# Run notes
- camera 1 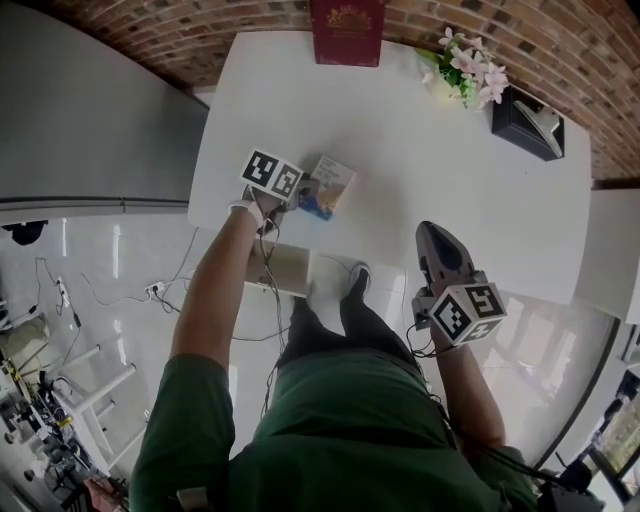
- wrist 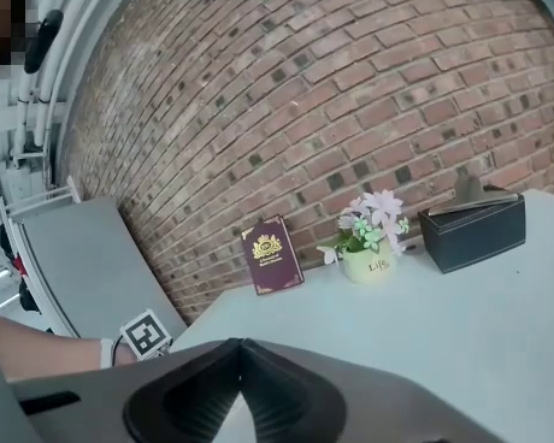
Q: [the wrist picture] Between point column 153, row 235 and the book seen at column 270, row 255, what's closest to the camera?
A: The book seen at column 270, row 255.
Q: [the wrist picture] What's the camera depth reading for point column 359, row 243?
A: Approx. 39.1cm.
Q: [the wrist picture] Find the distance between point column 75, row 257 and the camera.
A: Approx. 49.7cm.
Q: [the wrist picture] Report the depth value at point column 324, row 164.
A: Approx. 52.7cm.
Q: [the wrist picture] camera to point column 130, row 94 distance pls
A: Approx. 63.0cm.
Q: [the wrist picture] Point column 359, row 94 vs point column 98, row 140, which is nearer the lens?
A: Point column 359, row 94.
